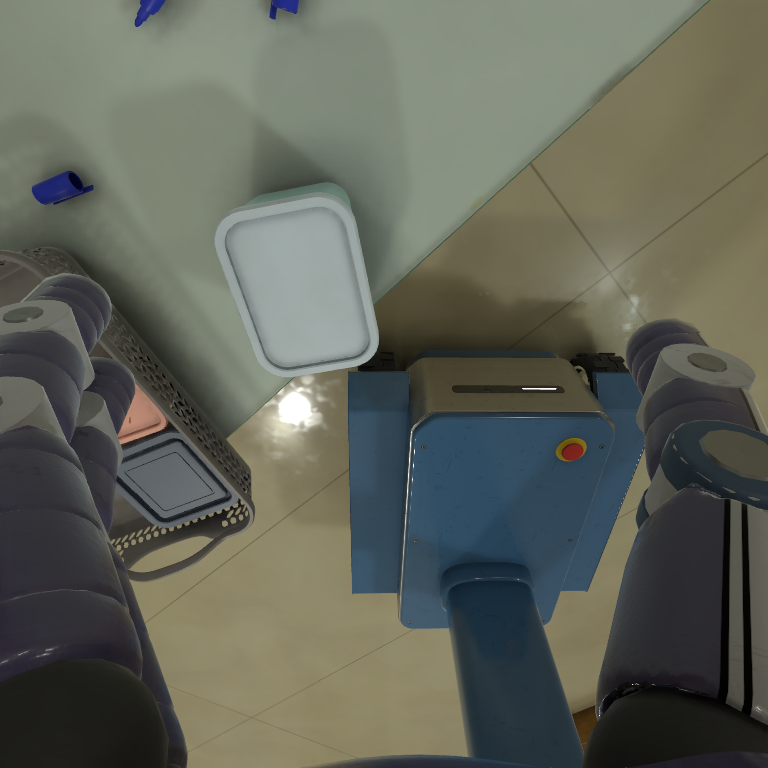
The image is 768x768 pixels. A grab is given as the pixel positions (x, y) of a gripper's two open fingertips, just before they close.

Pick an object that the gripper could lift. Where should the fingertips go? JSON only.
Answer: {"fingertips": [[50, 159], [84, 210]]}

